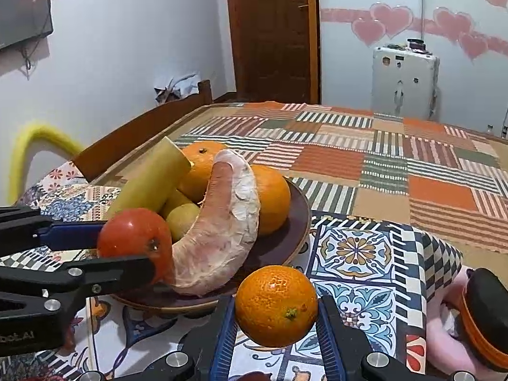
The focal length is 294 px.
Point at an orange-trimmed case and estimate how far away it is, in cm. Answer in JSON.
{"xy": [494, 317], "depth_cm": 25.1}
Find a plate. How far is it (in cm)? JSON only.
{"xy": [298, 223], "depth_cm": 23.3}
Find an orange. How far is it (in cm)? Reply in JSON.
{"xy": [276, 306], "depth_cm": 10.7}
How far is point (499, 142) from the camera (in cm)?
92.9
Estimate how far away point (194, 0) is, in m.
1.793
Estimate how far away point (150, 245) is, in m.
0.159
